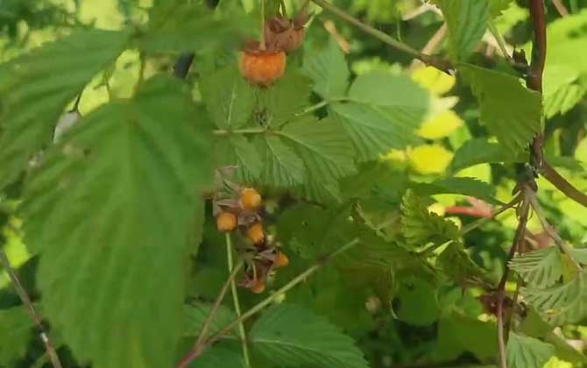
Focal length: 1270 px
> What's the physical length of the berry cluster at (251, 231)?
Measured along its longest side, the berry cluster at (251, 231) is about 44 mm.
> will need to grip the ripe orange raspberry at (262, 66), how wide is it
To grasp the ripe orange raspberry at (262, 66), the gripper must open about 17 mm.
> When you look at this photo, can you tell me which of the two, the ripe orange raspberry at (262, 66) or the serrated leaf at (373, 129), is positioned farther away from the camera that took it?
In terms of distance to the camera, between the ripe orange raspberry at (262, 66) and the serrated leaf at (373, 129) the larger belongs to the serrated leaf.
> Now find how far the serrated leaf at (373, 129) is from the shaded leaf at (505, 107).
The distance from the shaded leaf at (505, 107) to the serrated leaf at (373, 129) is 124 mm.
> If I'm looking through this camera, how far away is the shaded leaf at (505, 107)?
From the viewpoint of this photo, the shaded leaf at (505, 107) is 456 mm away.
